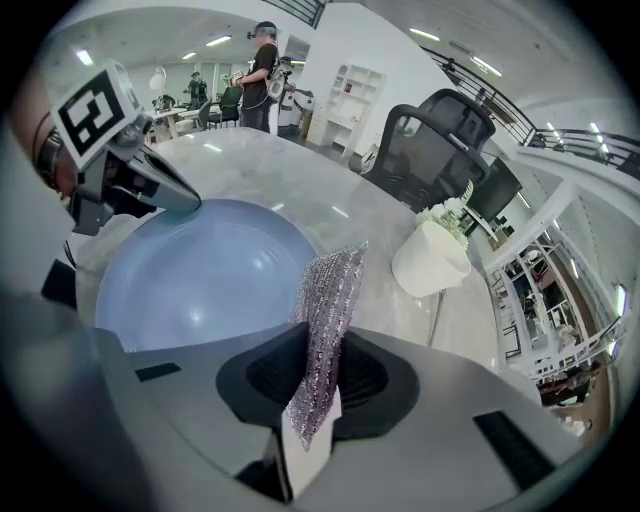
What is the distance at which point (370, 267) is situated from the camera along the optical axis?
232mm

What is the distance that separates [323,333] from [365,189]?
41.4 cm

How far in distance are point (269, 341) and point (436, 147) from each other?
0.75 meters

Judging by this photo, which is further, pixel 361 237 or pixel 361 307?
pixel 361 237

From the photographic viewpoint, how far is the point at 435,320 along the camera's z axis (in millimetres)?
200

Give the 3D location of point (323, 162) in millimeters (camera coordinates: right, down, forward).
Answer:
(7, -290, 451)

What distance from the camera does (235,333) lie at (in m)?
0.13

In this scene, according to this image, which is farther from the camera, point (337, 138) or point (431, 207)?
point (337, 138)

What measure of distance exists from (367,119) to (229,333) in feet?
12.82

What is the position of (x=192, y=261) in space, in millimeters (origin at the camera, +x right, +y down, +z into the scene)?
(-156, 12, 152)

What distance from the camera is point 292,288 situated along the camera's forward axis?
0.17 metres

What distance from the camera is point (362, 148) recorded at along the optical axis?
2.97 meters

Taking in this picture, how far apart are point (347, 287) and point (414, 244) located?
0.16 m

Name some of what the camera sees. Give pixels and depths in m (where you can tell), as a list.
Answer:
- silvery mesh scrubber [325, 330]
- white pot [430, 257]: 0.170 m

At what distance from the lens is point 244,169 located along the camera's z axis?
1.017 ft

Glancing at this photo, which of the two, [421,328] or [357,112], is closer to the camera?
[421,328]

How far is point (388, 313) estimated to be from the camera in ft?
0.62

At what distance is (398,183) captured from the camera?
0.65m
